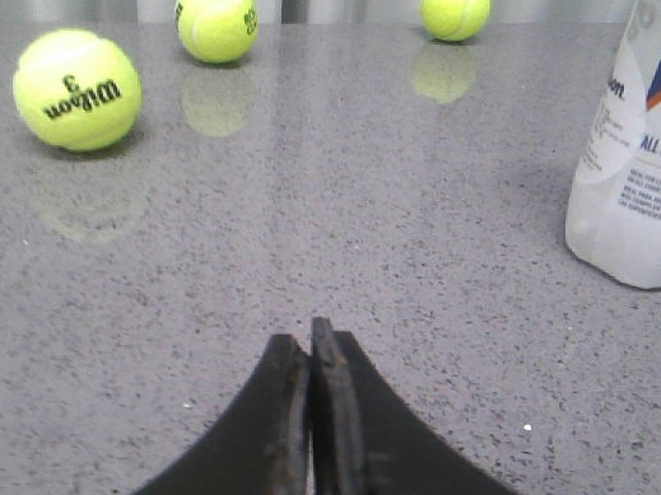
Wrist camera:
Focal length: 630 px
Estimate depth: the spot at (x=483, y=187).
0.371 m
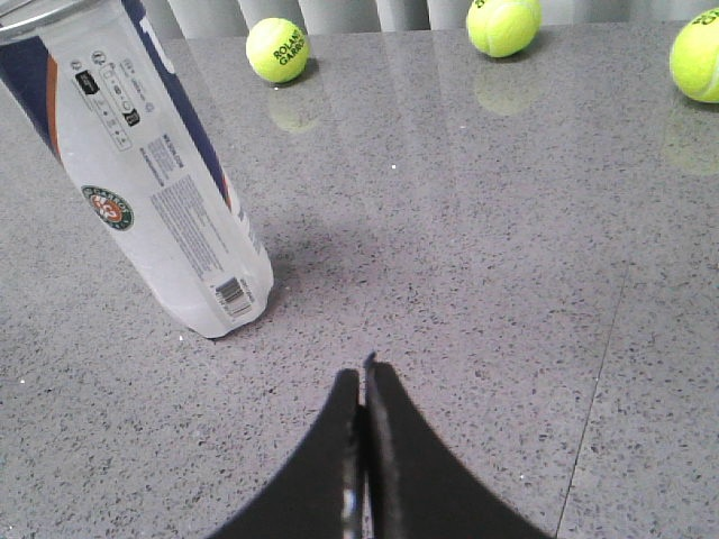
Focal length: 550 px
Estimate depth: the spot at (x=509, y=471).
0.241 m
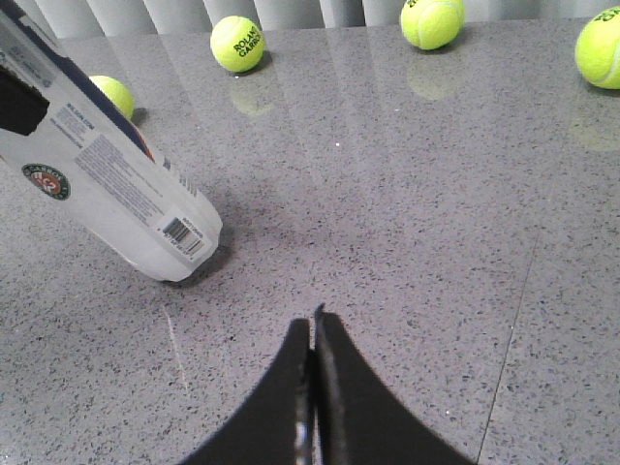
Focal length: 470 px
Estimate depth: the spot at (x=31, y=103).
0.239 m
